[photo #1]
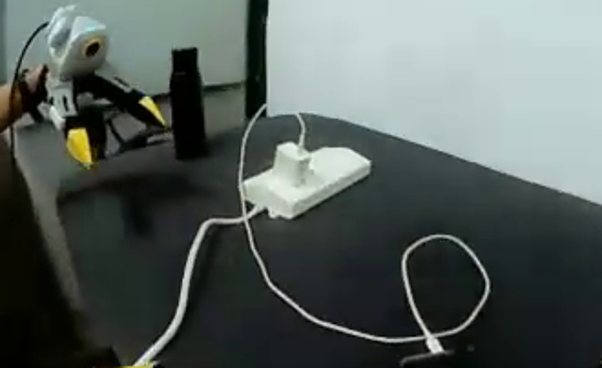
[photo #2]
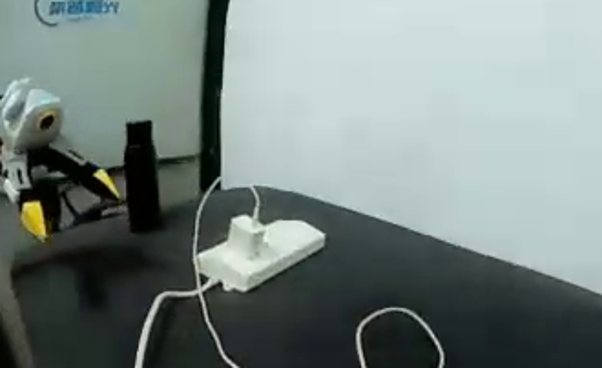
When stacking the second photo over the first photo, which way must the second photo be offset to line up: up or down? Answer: up
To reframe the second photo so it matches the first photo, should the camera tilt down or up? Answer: down
